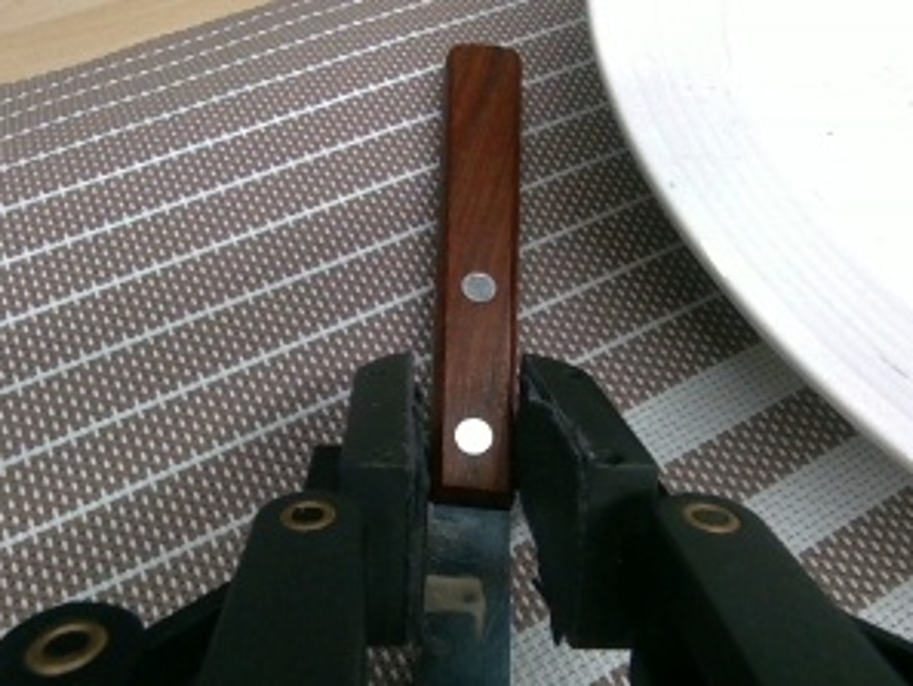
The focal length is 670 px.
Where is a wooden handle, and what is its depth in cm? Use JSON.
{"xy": [484, 69], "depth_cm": 12.9}
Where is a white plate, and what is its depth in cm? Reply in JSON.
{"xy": [840, 124], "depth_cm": 13.8}
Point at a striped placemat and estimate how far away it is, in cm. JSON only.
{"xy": [121, 238], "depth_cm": 12.7}
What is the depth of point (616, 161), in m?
0.14
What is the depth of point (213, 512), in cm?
10.7
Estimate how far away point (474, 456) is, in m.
0.09
